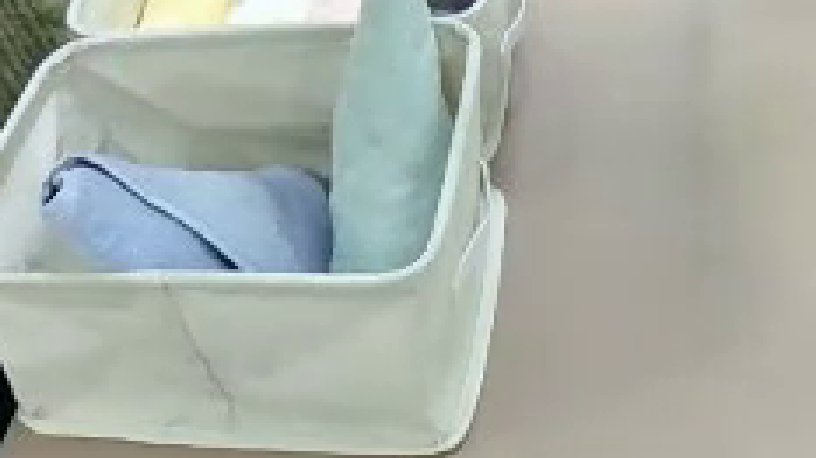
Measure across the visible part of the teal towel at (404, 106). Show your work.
Real size ≈ 5.8 cm
Edge pixels: (338, 103), (443, 108)
Apparent size = √((443 − 338)² + (108 − 103)²) = 105 px
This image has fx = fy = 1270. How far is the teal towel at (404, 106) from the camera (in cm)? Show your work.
Depth = focal length × real size / apparent size = 1270 × 5.8 / 105 = 70.2 cm
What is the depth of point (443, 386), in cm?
66.9
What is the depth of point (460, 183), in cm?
64.6
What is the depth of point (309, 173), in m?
0.83
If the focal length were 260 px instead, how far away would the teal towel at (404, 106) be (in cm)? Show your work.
Depth = focal length × real size / apparent size = 260 × 5.8 / 105 = 14.4 cm
